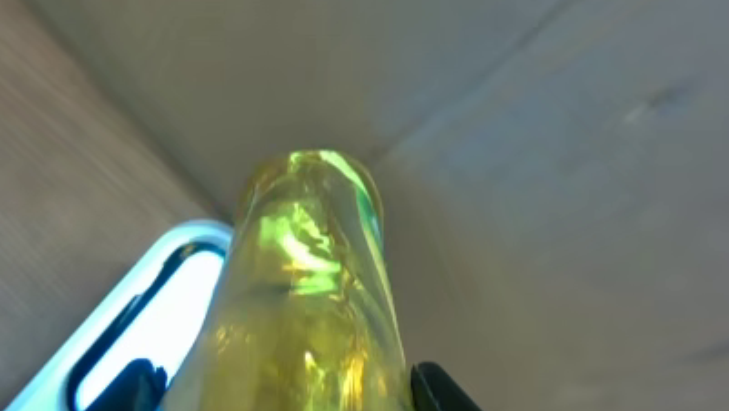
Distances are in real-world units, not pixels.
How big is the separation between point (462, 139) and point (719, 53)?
3.69 inches

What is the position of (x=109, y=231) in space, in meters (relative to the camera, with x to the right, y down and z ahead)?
(-0.138, 0.014, 0.306)

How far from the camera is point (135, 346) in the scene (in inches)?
8.55

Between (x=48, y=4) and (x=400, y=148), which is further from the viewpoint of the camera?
(x=48, y=4)

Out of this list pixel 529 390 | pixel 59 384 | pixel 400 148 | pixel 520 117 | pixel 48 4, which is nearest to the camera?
pixel 59 384

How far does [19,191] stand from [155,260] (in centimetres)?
11.7

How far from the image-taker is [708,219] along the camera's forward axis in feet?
0.730

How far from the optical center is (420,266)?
300 mm

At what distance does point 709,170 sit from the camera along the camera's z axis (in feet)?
0.701

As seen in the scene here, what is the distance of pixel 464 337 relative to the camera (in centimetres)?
30.9

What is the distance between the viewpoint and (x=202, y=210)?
0.348m

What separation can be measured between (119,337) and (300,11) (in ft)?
0.522

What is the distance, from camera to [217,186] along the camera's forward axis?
34.5 cm

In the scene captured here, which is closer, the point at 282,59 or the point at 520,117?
the point at 520,117

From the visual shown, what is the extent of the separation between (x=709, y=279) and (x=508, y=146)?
8.7 centimetres

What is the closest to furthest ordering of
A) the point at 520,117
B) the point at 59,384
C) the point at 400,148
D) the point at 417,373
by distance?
the point at 417,373, the point at 59,384, the point at 520,117, the point at 400,148

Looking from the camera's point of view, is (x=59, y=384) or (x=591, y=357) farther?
(x=591, y=357)

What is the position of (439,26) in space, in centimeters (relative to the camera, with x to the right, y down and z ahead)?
(2.9, -7.1, 23.4)

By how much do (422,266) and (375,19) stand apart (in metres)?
0.123

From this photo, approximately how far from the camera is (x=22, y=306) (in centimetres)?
26.4

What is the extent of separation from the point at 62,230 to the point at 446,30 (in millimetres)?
213

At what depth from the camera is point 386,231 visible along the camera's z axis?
0.300m

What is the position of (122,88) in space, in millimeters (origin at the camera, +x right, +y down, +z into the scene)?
(-149, -72, 346)
